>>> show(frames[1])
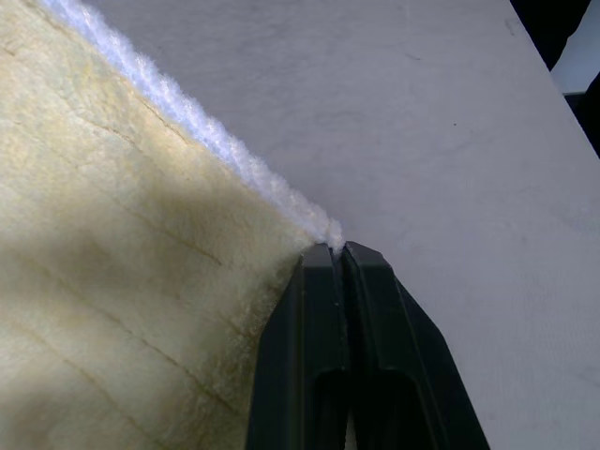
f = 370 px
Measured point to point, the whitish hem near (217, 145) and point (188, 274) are 38 millimetres apart.
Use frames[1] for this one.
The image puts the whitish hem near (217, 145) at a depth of 105 millimetres.
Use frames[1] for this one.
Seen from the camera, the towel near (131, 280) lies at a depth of 92 millimetres.
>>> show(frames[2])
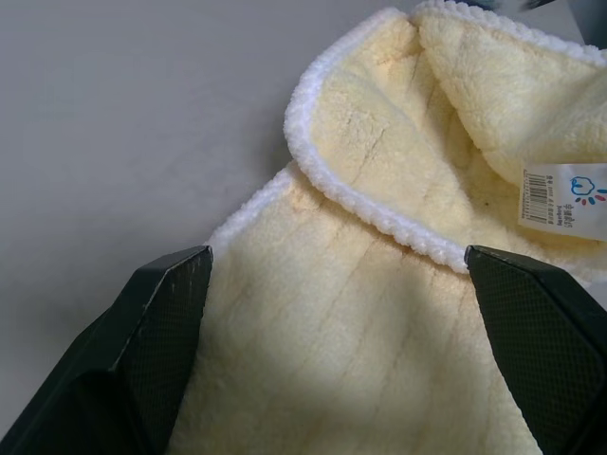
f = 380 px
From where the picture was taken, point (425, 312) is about 111 millimetres away.
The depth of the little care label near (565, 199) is 127 millimetres.
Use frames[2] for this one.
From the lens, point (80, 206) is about 132 millimetres away.
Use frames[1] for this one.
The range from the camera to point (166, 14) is 152 millimetres.
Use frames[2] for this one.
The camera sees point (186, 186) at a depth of 147 millimetres.
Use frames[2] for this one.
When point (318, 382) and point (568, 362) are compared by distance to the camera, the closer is point (568, 362).
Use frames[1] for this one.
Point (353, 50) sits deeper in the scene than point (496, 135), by 26 millimetres.
